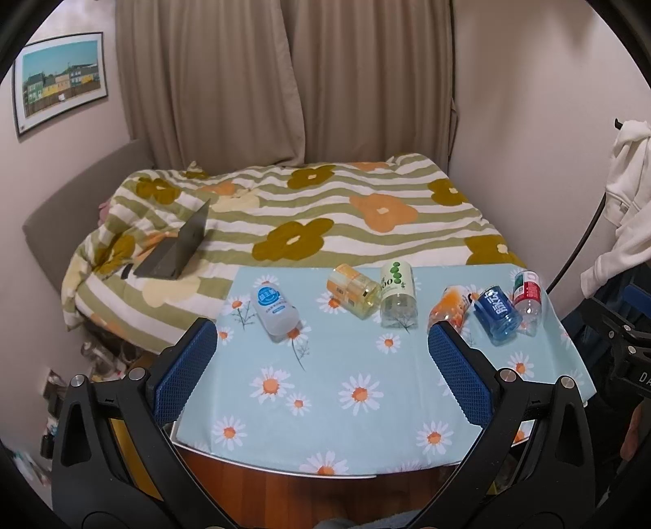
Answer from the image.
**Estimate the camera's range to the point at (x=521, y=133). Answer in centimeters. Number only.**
73.6

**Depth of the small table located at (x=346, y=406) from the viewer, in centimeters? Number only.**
30.5

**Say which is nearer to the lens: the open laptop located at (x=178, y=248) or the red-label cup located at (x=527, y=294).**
red-label cup

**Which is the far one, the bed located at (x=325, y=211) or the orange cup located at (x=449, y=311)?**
bed

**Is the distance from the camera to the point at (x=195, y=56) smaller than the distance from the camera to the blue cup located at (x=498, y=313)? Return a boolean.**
false

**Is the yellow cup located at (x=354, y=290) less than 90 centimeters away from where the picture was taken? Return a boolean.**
true

